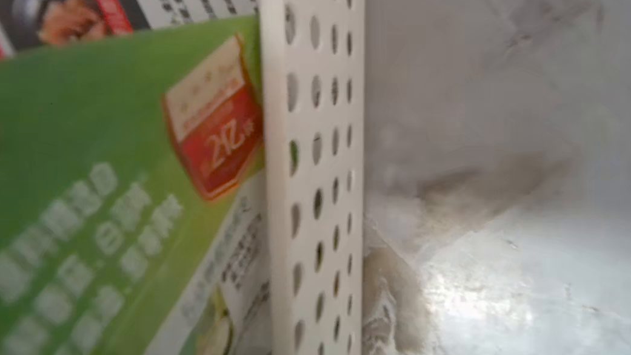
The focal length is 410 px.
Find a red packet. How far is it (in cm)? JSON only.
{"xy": [212, 104], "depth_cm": 7.8}
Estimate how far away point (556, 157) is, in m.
0.14
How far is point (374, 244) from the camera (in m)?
0.17
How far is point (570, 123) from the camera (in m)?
0.14
